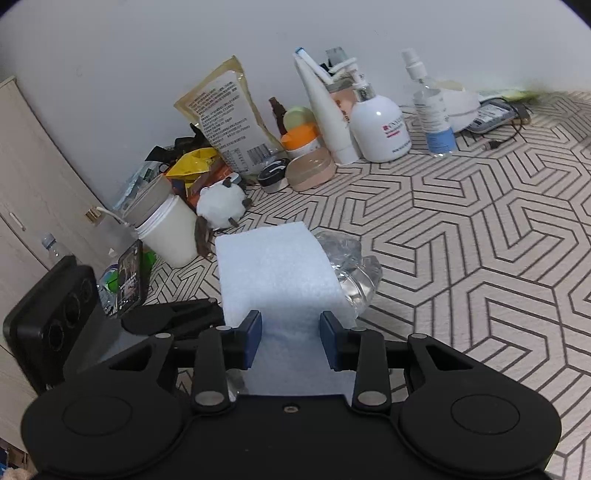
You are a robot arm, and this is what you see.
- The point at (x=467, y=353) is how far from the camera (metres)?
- It's 0.140 m away.
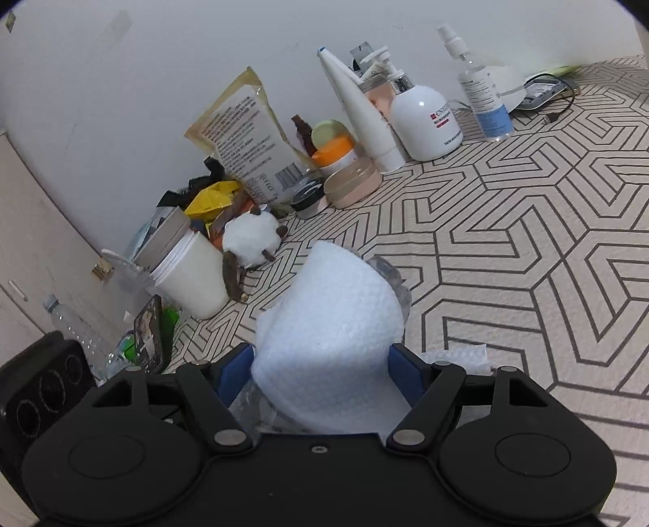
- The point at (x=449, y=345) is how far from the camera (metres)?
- It's 0.153 m away.
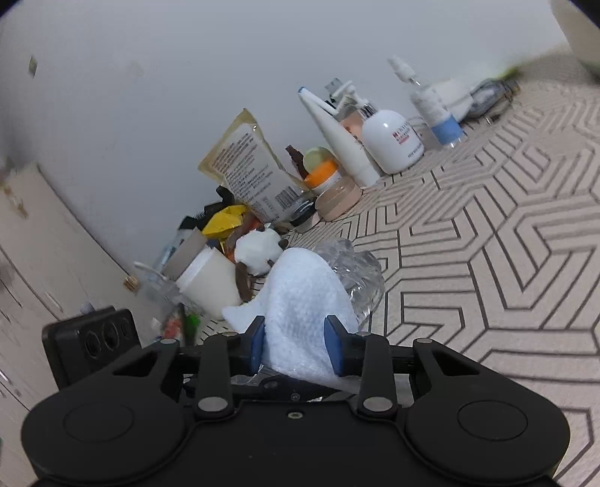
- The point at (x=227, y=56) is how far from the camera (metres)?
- It's 0.453 m away.
